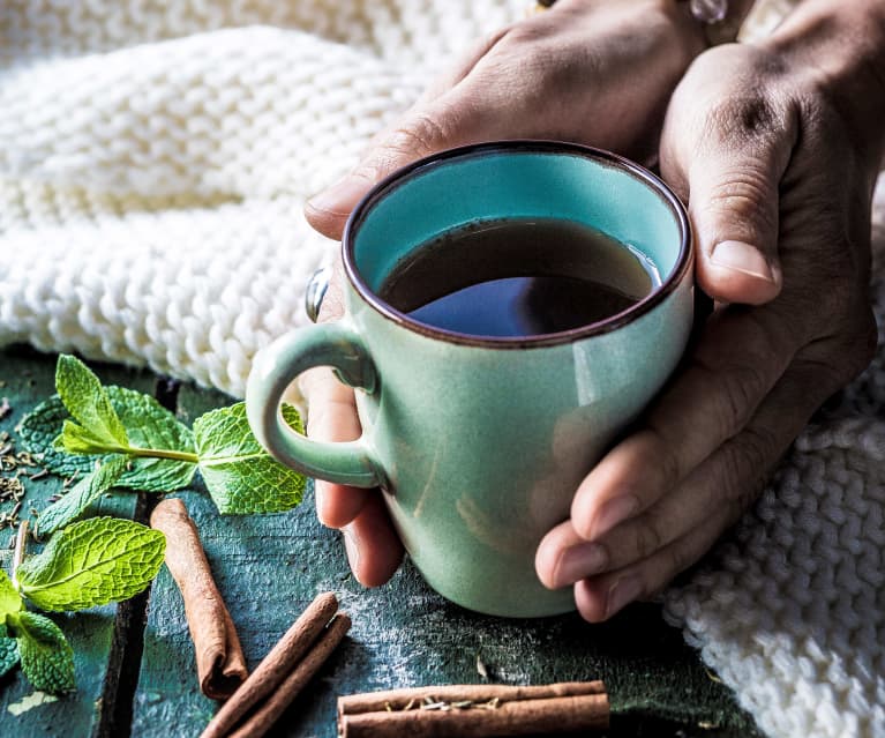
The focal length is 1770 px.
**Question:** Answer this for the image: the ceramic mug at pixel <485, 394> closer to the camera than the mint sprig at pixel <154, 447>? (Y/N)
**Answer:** Y.

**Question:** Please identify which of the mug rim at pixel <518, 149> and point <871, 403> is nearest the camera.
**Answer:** The mug rim at pixel <518, 149>.

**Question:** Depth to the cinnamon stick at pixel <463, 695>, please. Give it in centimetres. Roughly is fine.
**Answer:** 44 centimetres.

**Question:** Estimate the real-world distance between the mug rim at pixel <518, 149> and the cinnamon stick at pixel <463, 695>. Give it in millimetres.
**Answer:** 135 millimetres.

